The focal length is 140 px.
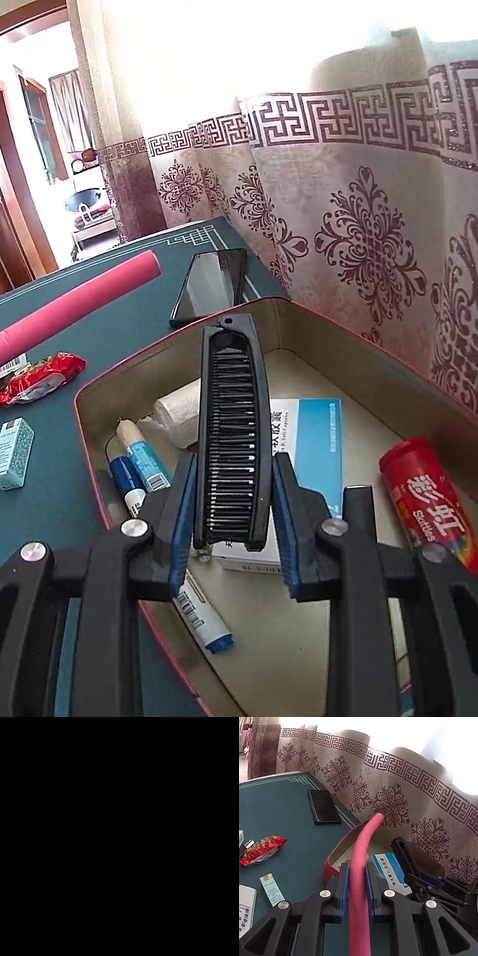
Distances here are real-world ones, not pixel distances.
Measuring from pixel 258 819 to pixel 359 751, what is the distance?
35.8 cm

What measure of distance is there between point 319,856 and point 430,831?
25.9 centimetres

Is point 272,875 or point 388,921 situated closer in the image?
point 388,921

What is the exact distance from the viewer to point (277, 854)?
245mm

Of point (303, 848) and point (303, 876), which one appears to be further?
point (303, 848)

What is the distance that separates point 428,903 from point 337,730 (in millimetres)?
520

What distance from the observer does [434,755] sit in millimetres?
243

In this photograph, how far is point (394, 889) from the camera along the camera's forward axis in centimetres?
24.8

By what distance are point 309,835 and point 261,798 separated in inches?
8.20

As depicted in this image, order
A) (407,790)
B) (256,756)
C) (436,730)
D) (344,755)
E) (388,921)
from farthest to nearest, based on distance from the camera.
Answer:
(256,756), (344,755), (407,790), (436,730), (388,921)

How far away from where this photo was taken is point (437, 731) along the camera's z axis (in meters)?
0.211

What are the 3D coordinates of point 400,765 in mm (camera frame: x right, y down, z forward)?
(114, -187, 319)

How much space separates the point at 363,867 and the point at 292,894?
16.4cm

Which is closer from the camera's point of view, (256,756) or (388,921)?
(388,921)

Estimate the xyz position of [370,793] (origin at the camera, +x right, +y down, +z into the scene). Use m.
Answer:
(0.032, -0.114, 0.349)

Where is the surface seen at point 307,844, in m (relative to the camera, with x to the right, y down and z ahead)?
(-0.114, 0.018, 0.291)

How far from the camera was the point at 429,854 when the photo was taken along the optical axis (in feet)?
1.024

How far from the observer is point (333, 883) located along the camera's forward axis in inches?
3.60

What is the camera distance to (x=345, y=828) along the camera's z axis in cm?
37.4

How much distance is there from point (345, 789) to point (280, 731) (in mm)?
485

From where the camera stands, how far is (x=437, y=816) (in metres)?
0.267

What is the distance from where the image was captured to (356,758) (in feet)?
1.300

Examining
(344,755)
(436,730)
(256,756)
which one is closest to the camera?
(436,730)
